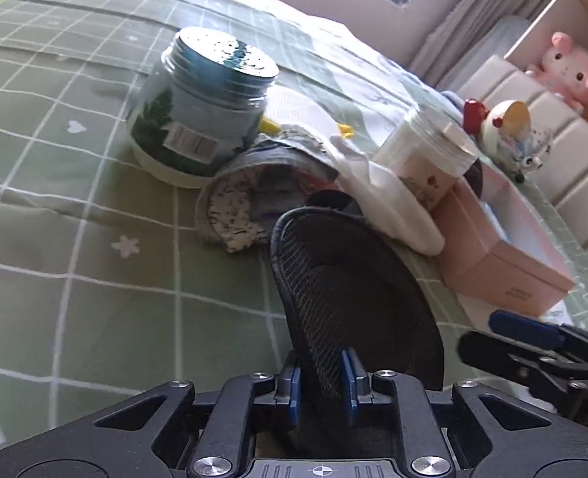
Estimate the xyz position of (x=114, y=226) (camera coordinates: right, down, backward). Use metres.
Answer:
(-0.089, -0.007, -0.168)

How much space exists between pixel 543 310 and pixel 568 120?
99.0 cm

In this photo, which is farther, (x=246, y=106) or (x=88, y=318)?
(x=246, y=106)

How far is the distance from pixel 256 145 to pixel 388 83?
2.477 feet

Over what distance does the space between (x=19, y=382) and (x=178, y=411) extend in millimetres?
74

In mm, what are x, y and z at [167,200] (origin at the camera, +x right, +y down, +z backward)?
(-72, -23, -203)

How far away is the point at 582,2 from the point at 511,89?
709 millimetres

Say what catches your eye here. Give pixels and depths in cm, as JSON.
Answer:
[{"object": "green bedspread", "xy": [23, 219], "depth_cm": 14.0}, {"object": "pink box", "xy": [503, 264], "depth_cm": 28.9}]

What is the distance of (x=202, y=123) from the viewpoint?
18.8 centimetres

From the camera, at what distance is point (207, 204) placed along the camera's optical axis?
19.1 centimetres

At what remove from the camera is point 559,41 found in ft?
3.710

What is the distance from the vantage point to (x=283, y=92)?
34.9cm

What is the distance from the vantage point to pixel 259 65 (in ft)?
0.648

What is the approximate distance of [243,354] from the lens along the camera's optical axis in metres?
0.160

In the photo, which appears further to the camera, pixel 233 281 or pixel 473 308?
pixel 473 308

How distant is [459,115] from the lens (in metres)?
1.164

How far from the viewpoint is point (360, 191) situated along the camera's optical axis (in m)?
0.273

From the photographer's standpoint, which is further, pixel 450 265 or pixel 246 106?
pixel 450 265
